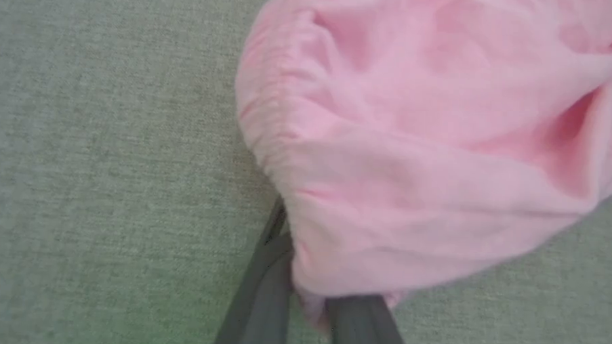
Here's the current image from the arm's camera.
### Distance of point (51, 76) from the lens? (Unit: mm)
about 120 mm

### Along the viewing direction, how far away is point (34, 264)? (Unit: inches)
about 3.6 in

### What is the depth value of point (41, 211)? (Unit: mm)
about 99 mm

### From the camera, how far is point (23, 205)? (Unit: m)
about 0.098 m

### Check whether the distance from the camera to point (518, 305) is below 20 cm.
yep

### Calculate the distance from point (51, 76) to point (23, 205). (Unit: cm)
about 5.2 cm

